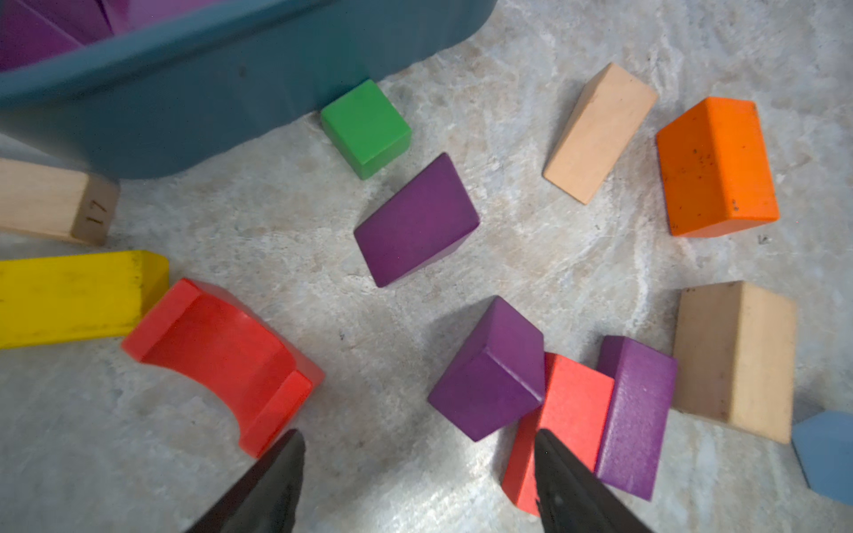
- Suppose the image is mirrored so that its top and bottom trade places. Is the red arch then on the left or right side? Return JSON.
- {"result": "left"}
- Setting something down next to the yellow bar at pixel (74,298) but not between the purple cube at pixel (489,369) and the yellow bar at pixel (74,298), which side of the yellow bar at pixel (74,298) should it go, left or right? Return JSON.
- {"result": "left"}
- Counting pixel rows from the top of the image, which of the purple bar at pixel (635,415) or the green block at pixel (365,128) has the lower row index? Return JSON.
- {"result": "the green block"}
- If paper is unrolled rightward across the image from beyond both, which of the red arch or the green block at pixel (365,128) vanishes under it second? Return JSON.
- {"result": "the green block"}
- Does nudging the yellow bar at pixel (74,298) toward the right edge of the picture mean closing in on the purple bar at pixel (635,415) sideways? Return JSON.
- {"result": "yes"}
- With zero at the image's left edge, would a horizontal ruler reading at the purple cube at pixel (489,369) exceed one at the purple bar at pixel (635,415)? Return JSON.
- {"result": "no"}
